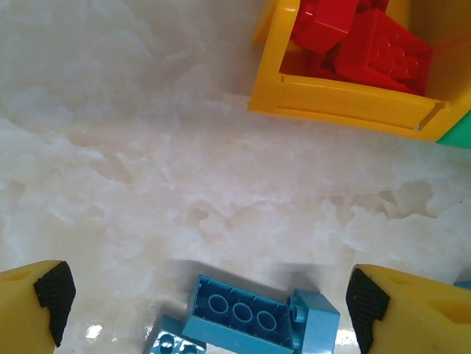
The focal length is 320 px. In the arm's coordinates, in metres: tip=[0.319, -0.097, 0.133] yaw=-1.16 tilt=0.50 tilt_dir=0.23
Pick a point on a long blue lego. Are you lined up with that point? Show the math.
Long blue lego: pixel (169, 341)
Going straight down, the gripper lands at: (190, 220)
Error right in the picture ≈ -0.012 m
Error up in the picture ≈ -0.071 m
Picture right, in the arm's axes = (cos(yaw), sin(yaw)) = (cos(-1.16), sin(-1.16)) = (0.399, -0.917)
Picture up, in the arm's axes = (-sin(yaw), cos(yaw)) = (0.917, 0.399)
Move = error right * picture right + error up * picture up = -0.012 * (0.399, -0.917) + (-0.071) * (0.917, 0.399) = (-0.070, -0.017) m
Target = tip + move = (0.319, -0.097) + (-0.070, -0.017) = (0.249, -0.114) m
Length of the move = sqrt((-0.070)^2 + (-0.017)^2) = 0.072 m
Lined up (within 0.02 m)? 0.072 >= 0.02, so no
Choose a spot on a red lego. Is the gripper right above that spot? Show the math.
Red lego: pixel (382, 56)
Going straight down, the gripper lands at: (190, 220)
Error right in the picture ≈ 0.103 m
Error up in the picture ≈ 0.097 m
Picture right, in the arm's axes = (cos(yaw), sin(yaw)) = (cos(-1.16), sin(-1.16)) = (0.399, -0.917)
Picture up, in the arm's axes = (-sin(yaw), cos(yaw)) = (0.917, 0.399)
Move = error right * picture right + error up * picture up = 0.103 * (0.399, -0.917) + 0.097 * (0.917, 0.399) = (0.130, -0.056) m
Target = tip + move = (0.319, -0.097) + (0.130, -0.056) = (0.449, -0.153) m
Length of the move = sqrt(0.130^2 + (-0.056)^2) = 0.142 m
Lined up (within 0.02 m)? 0.142 >= 0.02, so no
